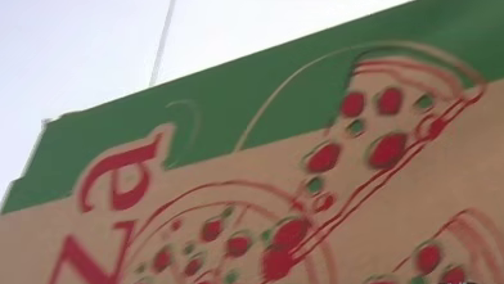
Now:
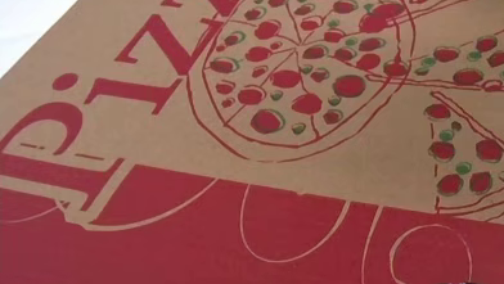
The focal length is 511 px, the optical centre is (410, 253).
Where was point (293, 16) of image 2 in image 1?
[183, 279]
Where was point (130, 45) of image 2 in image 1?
out of view
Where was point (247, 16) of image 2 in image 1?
out of view
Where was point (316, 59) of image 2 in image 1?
out of view
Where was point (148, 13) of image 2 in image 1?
out of view
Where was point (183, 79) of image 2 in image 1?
out of view
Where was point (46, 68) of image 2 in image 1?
out of view
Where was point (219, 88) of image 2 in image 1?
out of view
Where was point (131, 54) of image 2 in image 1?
out of view
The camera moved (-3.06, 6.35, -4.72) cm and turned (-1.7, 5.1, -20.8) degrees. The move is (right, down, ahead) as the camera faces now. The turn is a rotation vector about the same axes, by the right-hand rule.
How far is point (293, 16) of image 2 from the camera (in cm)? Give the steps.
Same point in image 1: (183, 279)
Lens distortion: small
Corrected for the turn = (183, 279) rotated by (1.7, -5.1, 20.8) degrees = (135, 170)
Parallax in x = 135 − 293 = -158 px
Pixels from centre = 135 − 410 = -275 px
Depth = (focal length × move right − pixels from centre × move ahead) ÷ parallax = (511 × (-3.06) − (-275) × (-4.72)) ÷ (-158) = (-1563.66 − 1298) ÷ (-158) = -2861.66 ÷ (-158) = 18.1 cm
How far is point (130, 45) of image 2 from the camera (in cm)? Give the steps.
Same point in image 1: out of view, so can't triangulate
Estimated depth ≈ 18.0 cm
